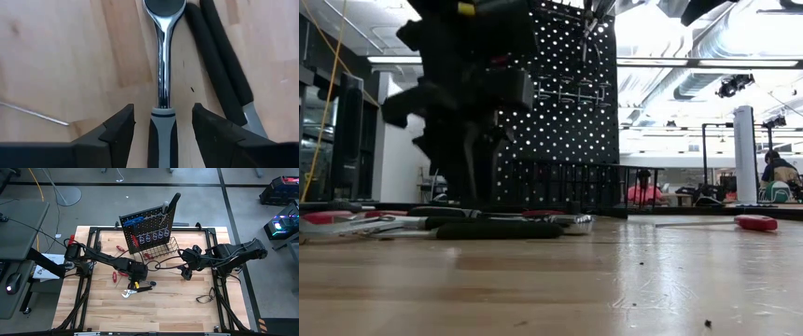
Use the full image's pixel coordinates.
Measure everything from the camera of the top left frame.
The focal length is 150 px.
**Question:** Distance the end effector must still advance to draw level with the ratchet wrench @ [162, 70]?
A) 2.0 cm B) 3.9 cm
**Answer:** A

